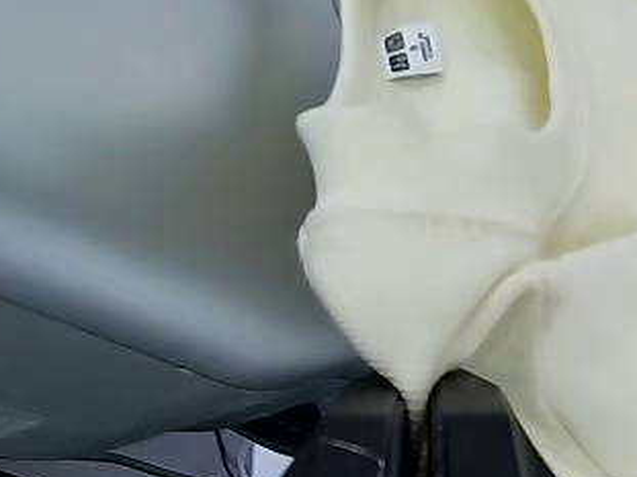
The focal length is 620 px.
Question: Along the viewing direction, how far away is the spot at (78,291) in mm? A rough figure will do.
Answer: 121 millimetres

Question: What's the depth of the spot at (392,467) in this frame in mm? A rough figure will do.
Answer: 65 millimetres

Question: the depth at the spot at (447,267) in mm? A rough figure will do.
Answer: 90 millimetres

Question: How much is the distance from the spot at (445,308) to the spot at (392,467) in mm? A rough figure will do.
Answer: 27 millimetres

